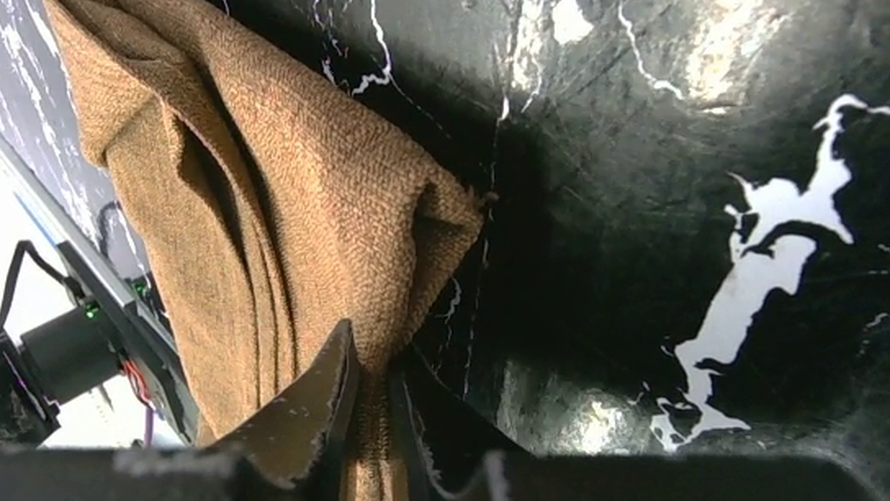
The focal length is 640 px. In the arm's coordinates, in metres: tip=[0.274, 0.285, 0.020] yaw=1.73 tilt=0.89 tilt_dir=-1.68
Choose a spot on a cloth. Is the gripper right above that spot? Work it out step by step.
Cloth: pixel (292, 216)
Going straight down, the gripper lands at: (406, 320)
Gap right in the image ~ -0.023 m
Gap up in the image ~ 0.025 m
Image right, in the arm's axes = (cos(yaw), sin(yaw)) = (cos(1.73), sin(1.73)) = (-0.159, 0.987)
Image up, in the arm's axes = (-sin(yaw), cos(yaw)) = (-0.987, -0.159)
Move = gap right * image right + gap up * image up = -0.023 * (-0.159, 0.987) + 0.025 * (-0.987, -0.159) = (-0.021, -0.027) m
New position = tip + move = (0.274, 0.285) + (-0.021, -0.027) = (0.253, 0.258) m
Length of the move = sqrt((-0.021)**2 + (-0.027)**2) = 0.034 m
Lined up (within 0.02 m)? 0.034 >= 0.02, so no
